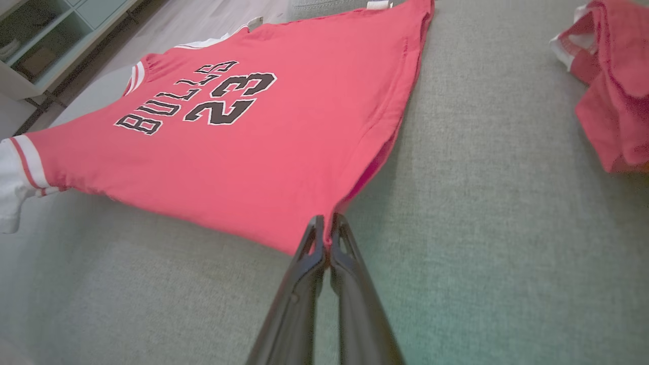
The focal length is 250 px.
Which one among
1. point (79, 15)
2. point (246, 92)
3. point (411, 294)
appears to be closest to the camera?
point (411, 294)

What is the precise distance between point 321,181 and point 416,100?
10.7cm

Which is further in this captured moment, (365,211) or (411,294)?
(365,211)

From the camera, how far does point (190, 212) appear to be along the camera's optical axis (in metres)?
0.176

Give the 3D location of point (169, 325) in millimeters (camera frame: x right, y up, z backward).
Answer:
(-113, -90, -178)

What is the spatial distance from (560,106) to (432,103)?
84 mm

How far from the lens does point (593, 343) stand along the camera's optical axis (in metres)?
0.110

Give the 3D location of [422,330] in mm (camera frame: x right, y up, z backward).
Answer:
(52, -69, -132)

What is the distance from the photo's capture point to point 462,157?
165 millimetres

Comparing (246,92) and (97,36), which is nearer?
(246,92)

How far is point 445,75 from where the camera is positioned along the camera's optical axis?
20.4 cm

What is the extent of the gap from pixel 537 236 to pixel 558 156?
57 mm

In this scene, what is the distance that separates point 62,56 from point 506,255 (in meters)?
2.368

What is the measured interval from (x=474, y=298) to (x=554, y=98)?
0.154 metres

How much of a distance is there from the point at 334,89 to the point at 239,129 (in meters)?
0.090

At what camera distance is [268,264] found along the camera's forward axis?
0.565 ft

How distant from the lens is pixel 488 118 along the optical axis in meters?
0.174

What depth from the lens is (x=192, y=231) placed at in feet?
0.669

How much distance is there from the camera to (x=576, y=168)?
0.471ft

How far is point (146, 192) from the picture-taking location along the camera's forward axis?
194 millimetres

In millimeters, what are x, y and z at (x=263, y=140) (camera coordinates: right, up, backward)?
(-50, 50, -203)

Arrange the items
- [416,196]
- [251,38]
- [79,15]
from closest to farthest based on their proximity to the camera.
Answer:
1. [416,196]
2. [251,38]
3. [79,15]
